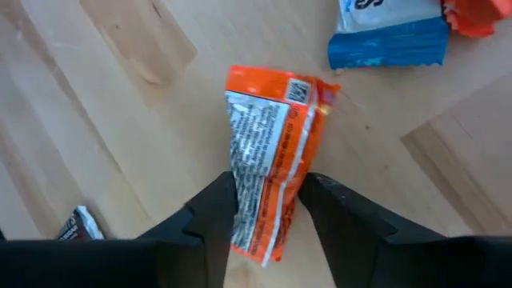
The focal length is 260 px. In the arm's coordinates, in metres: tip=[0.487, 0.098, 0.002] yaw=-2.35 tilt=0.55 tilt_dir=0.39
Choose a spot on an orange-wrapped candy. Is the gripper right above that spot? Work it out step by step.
Orange-wrapped candy: pixel (270, 136)
Spot straight below the gripper: (279, 186)
Gap right in the picture: about 0.004 m
Gap up in the picture: about 0.023 m
Picture right, in the arm's axes = (cos(yaw), sin(yaw)) = (cos(-2.35), sin(-2.35)) = (-0.703, -0.711)
Picture up, in the arm's axes = (-sin(yaw), cos(yaw)) = (0.711, -0.703)
Move = gap right * picture right + gap up * picture up = 0.004 * (-0.703, -0.711) + 0.023 * (0.711, -0.703) = (0.014, -0.019) m
Target = tip + move = (0.487, 0.098) + (0.014, -0.019) = (0.501, 0.079) m
Length of the move = sqrt(0.014^2 + (-0.019)^2) = 0.024 m
Lined up (within 0.02 m)? 0.024 >= 0.02, so no
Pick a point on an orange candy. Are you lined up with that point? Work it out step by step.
Orange candy: pixel (268, 228)
Spot straight below the gripper: (279, 186)
Gap right in the picture: about 0.001 m
Gap up in the picture: about -0.013 m
Picture right, in the arm's axes = (cos(yaw), sin(yaw)) = (cos(-2.35), sin(-2.35)) = (-0.703, -0.711)
Picture up, in the arm's axes = (-sin(yaw), cos(yaw)) = (0.711, -0.703)
Move = gap right * picture right + gap up * picture up = 0.001 * (-0.703, -0.711) + (-0.013) * (0.711, -0.703) = (-0.010, 0.008) m
Target = tip + move = (0.487, 0.098) + (-0.010, 0.008) = (0.477, 0.106) m
Length of the move = sqrt((-0.010)^2 + 0.008^2) = 0.013 m
Lined up (within 0.02 m)? 0.013 < 0.02, so yes
